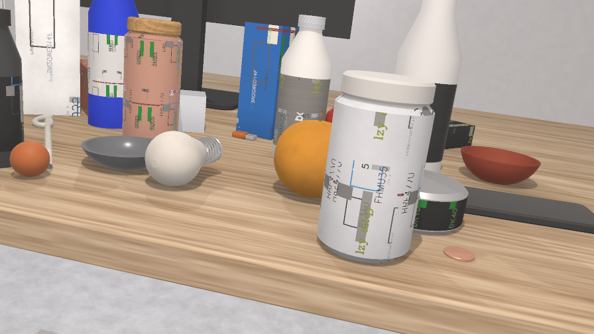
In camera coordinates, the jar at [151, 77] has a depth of 21.1 inches.
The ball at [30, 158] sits 16.3 inches from the camera.
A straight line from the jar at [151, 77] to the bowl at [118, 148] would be 3.3 inches long.
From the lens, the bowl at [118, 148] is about 20.3 inches away.
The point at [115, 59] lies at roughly 24.0 inches from the camera.
